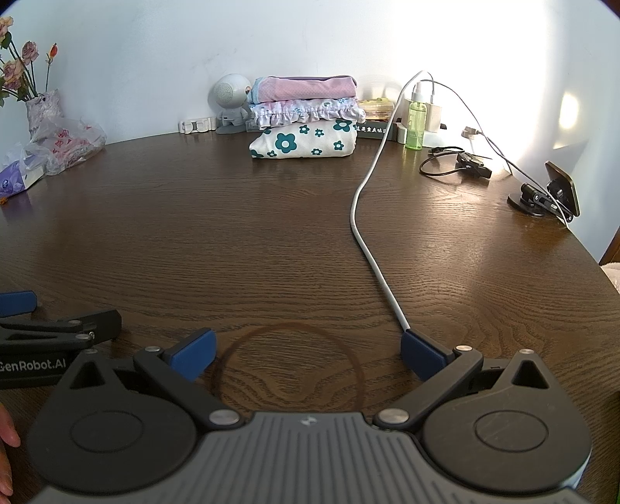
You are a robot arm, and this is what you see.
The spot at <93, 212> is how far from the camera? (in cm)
29.4 cm
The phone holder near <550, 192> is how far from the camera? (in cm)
29.8 cm
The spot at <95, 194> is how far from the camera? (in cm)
34.3 cm
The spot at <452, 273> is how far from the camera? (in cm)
21.0 cm
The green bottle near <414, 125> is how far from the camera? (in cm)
45.5 cm
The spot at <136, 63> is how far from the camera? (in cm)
51.7 cm
